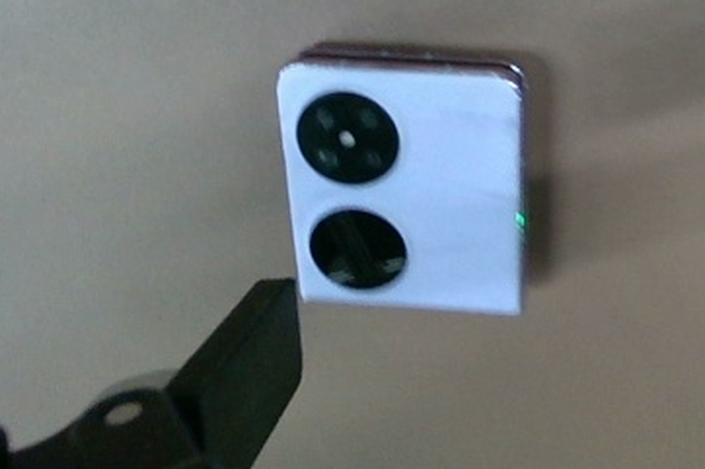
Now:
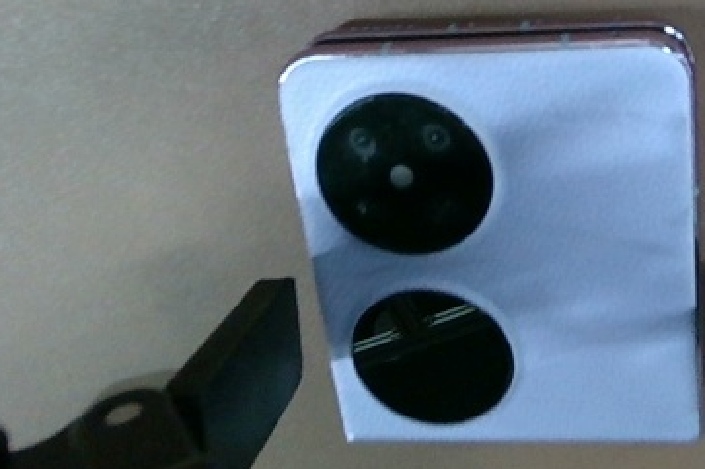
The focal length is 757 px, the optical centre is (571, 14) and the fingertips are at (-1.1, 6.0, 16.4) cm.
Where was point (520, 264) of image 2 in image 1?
[415, 198]
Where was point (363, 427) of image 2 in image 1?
[313, 291]
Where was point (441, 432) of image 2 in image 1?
[361, 297]
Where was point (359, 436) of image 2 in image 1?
[311, 298]
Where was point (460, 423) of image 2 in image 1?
[373, 291]
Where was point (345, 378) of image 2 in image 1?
[303, 258]
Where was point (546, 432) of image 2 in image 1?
[425, 302]
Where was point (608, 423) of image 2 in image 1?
[464, 298]
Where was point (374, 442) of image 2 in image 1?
[321, 303]
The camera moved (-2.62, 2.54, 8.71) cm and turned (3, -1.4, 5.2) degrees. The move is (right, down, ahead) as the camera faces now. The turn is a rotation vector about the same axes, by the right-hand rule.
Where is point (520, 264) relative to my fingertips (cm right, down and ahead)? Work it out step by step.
In image 1: (415, 198)
Lens distortion: small
Without the rotation = (415, 198) rotated by (-3, 1.4, -5.2) degrees = (451, 252)
Disparity in x = 451 - 520 = -69 px
Pixels from centre = 451 - 571 = -120 px
Depth = (focal length × move right - pixels from centre × move ahead) / disparity = (757 × (-2.62) - (-120) × 8.71) / (-69) = (-1983.34 - (-1045.2)) / (-69) = -938.14 / (-69) = 13.6 cm
Right of the camera = (x - centre x) × depth / focal length = (520 - 571) × 13.6 / 757 = -0.9 cm
Down from the camera = (y - centre y) × depth / focal length = (264 - 14) × 13.6 / 757 = 4.5 cm
Offset = (right, down, depth) - fingertips = (-0.9, 4.5, 13.6) - (-1.1, 6.0, 16.4) = (0.2, -1.5, -2.8) cm
Between the fingers? no
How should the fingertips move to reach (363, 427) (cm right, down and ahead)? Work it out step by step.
In image 1: (313, 291)
Lens distortion: small
Without the rotation = (313, 291) rotated by (-3, 1.4, -5.2) degrees = (356, 356)
Disparity in y = 356 - 427 = -71 px
Pixels from centre = 356 - 14 = 342 px
Depth = (focal length × move down - pixels from centre × move ahead) / disparity = (757 × 2.54 - 342 × 8.71) / (-71) = (1922.78 - 2978.82) / (-71) = -1056.04 / (-71) = 14.9 cm
Right of the camera = (x - centre x) × depth / focal length = (363 - 571) × 14.9 / 757 = -4.1 cm
Down from the camera = (y - centre y) × depth / focal length = (427 - 14) × 14.9 / 757 = 8.1 cm
Offset = (right, down, depth) - fingertips = (-4.1, 8.1, 14.9) - (-1.1, 6.0, 16.4) = (-3.0, 2.1, -1.5) cm
Between the fingers? no
